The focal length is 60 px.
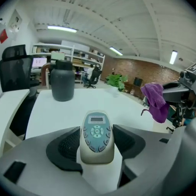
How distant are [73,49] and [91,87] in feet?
6.754

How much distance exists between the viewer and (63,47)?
1.951m

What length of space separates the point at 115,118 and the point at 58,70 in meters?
0.367

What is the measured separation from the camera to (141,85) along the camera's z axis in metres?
3.266

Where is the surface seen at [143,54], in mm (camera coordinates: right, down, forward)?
(2861, -2736, 2588)

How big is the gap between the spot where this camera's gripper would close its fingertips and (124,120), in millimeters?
226

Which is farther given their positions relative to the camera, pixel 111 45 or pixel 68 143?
pixel 111 45

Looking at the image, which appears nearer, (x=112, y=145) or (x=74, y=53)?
(x=112, y=145)

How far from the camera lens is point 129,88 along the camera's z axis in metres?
3.747

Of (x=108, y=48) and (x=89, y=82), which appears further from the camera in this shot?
(x=108, y=48)

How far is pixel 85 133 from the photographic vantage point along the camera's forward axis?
8.2 cm

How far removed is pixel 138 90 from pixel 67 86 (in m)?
4.271

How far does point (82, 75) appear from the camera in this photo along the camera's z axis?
2.822 meters

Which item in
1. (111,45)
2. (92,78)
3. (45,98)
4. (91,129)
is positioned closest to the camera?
(91,129)

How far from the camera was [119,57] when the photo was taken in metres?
3.924

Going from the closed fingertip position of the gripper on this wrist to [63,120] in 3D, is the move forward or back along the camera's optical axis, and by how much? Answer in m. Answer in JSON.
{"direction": "forward", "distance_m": 0.091}

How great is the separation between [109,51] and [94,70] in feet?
9.639

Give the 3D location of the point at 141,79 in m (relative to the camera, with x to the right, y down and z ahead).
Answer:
(2.770, -1.186, 3.061)

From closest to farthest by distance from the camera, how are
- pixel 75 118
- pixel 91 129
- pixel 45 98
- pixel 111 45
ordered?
pixel 91 129
pixel 75 118
pixel 45 98
pixel 111 45

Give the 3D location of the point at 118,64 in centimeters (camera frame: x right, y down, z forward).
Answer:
(166.7, -273.2, 425.6)

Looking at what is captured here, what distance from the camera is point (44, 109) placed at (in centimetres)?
21.4

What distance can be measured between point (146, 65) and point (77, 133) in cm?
465.5

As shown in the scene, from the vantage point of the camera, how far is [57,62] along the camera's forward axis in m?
0.214

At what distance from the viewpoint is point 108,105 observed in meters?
0.375

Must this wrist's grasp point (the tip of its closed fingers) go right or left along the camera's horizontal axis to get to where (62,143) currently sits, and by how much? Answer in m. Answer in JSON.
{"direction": "left", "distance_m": 0.046}

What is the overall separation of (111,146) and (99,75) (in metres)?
2.689

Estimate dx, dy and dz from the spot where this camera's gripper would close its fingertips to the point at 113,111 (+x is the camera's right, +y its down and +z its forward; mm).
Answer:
(85, 29, 220)
